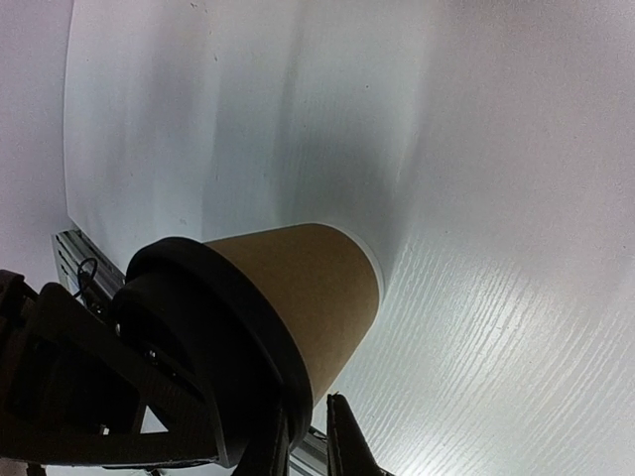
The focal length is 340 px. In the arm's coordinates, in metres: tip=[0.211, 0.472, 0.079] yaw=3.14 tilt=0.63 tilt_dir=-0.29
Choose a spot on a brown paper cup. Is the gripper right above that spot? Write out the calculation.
Brown paper cup: at (314, 275)
Where the gripper would land: (308, 412)
Offset right in the image: about -0.019 m
Offset up in the image: about 0.030 m
Image right, in the arm's axes = (cos(yaw), sin(yaw)) = (cos(3.14), sin(3.14)) = (-1.000, 0.002)
Image up, in the arm's axes = (-sin(yaw), cos(yaw)) = (-0.002, -1.000)
Move = offset right * image right + offset up * image up = -0.019 * (-1.000, 0.002) + 0.030 * (-0.002, -1.000) = (0.019, -0.030) m
New position = tip + move = (0.211, 0.472) + (0.019, -0.030) = (0.230, 0.442) m
Distance to move = sqrt(0.019^2 + (-0.030)^2) = 0.036 m
Lined up (within 0.02 m)? 0.036 >= 0.02, so no
